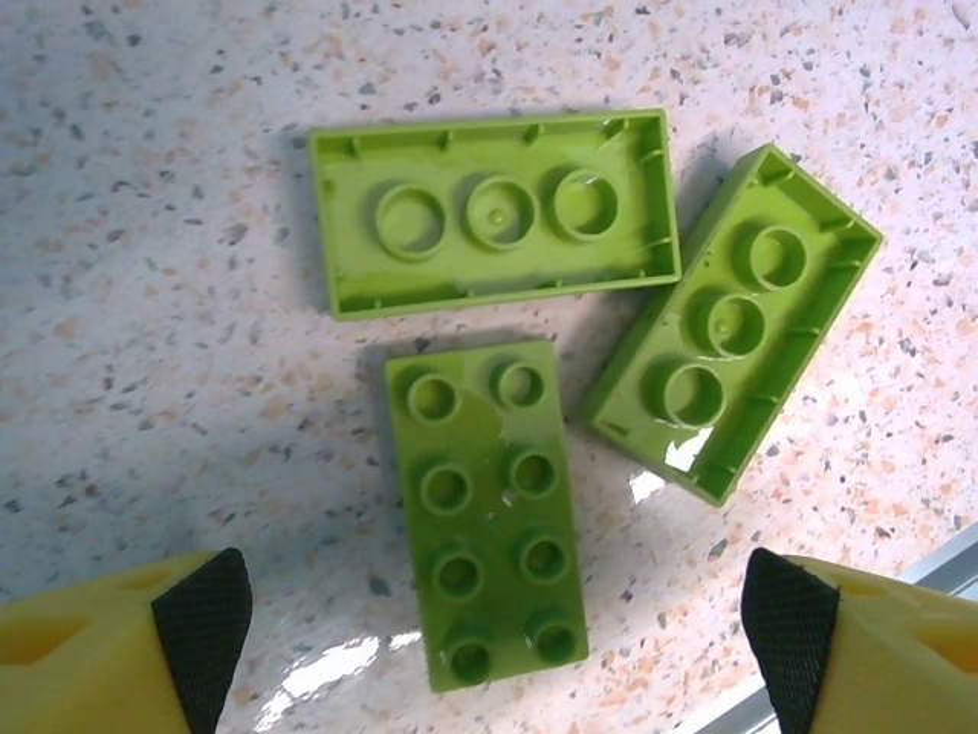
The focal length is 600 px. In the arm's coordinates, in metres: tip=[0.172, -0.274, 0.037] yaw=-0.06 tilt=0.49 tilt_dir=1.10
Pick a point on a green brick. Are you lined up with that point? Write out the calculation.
Green brick: pixel (477, 419)
Going straight down, the gripper lands at: (478, 550)
Gap right in the picture ~ 0.001 m
Gap up in the picture ~ 0.024 m
Picture right, in the arm's axes = (cos(yaw), sin(yaw)) = (cos(-0.06), sin(-0.06)) = (0.998, -0.060)
Picture up, in the arm's axes = (-sin(yaw), cos(yaw)) = (0.060, 0.998)
Move = gap right * picture right + gap up * picture up = 0.001 * (0.998, -0.060) + 0.024 * (0.060, 0.998) = (0.002, 0.024) m
Target = tip + move = (0.172, -0.274) + (0.002, 0.024) = (0.174, -0.250) m
Distance to move = sqrt(0.002**2 + 0.024**2) = 0.024 m
Lined up (within 0.02 m)? 0.024 >= 0.02, so no
